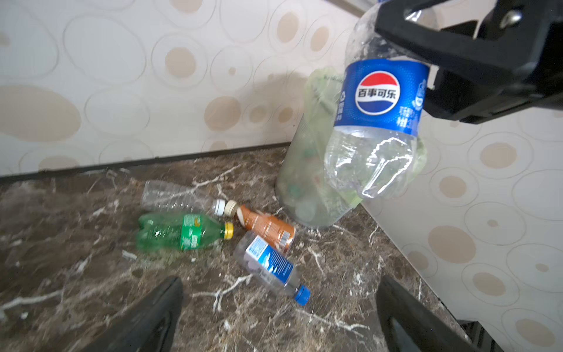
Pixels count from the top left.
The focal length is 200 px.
To line the hand up with the blue label at x=384, y=88, how far left or right, and how far up or down?
[1] right: 68 mm, up: 78 mm
[2] right: 68 mm, down: 78 mm
[3] left: 68 mm, up: 78 mm
[4] left: 68 mm, down: 78 mm
1
To get my fingers lined up with the brown bottle at x=276, y=231, which way and how far do I move sideways? A rough figure will do.
Left: 1 mm.
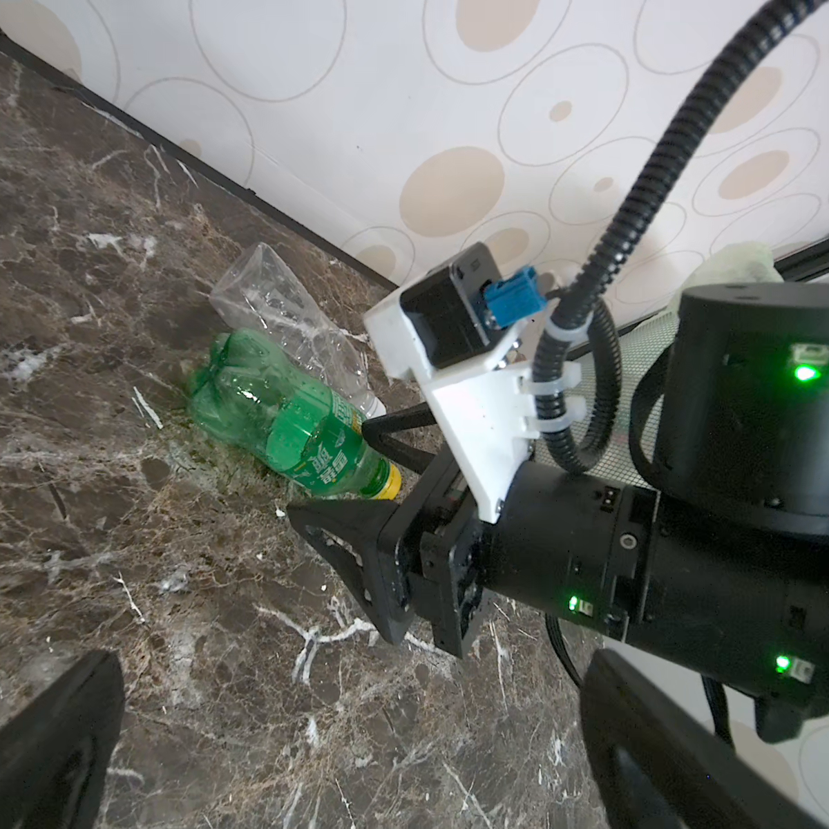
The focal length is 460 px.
To get my fingers lined up with the green bottle at x=260, y=404, which way and how far do I move sideways?
[1] left: 47 mm
[2] right: 47 mm
1
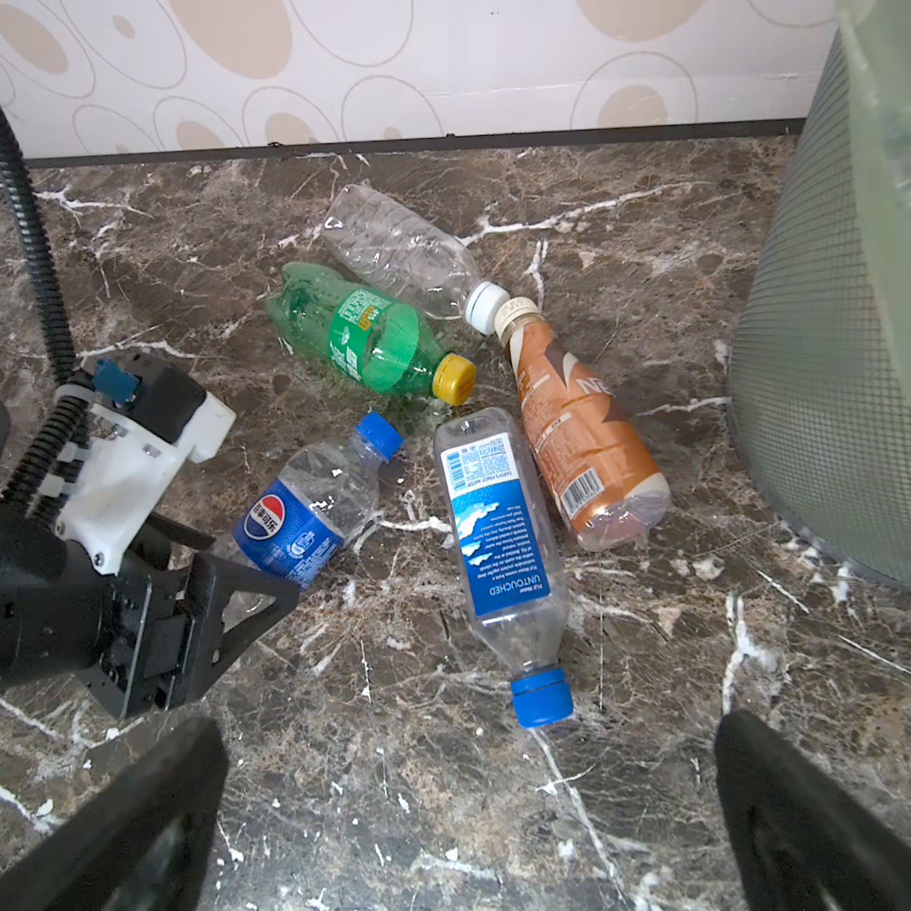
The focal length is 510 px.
To get my fingers lined up with the green bottle at x=335, y=317, which way and how far do I move sideways?
[1] right: 84 mm
[2] left: 84 mm
2
